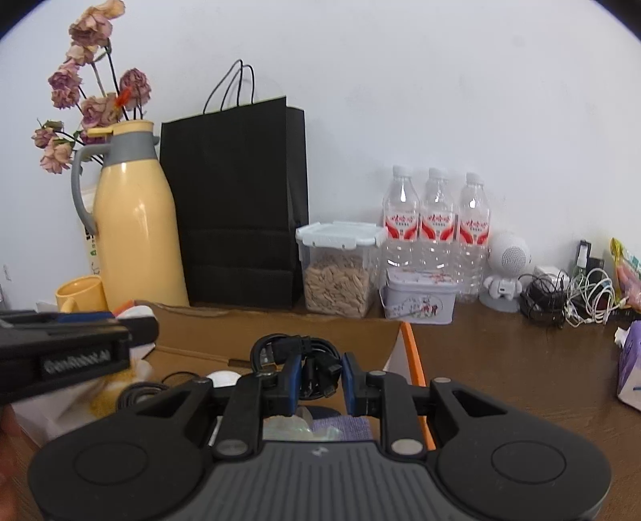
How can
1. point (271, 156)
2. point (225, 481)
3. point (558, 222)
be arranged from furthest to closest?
point (558, 222)
point (271, 156)
point (225, 481)

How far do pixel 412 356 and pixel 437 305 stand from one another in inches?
8.27

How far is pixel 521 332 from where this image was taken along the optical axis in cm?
38.5

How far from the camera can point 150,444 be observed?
0.051m

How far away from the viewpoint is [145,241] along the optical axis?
0.355 metres

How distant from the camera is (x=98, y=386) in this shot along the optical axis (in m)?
0.182

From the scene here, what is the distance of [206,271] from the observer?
0.487m

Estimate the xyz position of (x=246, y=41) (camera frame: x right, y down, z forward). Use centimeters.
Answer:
(-14.7, -48.5, 42.2)

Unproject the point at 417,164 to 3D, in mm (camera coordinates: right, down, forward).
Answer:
(166, -214, 467)

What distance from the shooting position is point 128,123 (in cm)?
30.4

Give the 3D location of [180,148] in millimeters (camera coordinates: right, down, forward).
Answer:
(-242, -241, 431)

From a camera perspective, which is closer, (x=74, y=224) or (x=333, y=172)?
(x=333, y=172)

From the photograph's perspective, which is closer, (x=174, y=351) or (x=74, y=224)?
(x=174, y=351)

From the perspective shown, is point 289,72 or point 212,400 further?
point 289,72

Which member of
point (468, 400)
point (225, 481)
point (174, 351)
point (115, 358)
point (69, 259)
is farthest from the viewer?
point (69, 259)

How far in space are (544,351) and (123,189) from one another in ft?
2.050

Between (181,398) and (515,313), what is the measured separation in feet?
1.759

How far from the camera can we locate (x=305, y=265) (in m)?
0.436

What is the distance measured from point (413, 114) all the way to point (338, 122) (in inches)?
5.20

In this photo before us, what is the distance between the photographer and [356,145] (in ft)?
1.557

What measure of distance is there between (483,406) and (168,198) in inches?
17.42

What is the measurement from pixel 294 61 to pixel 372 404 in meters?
0.572

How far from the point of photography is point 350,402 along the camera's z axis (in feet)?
0.309
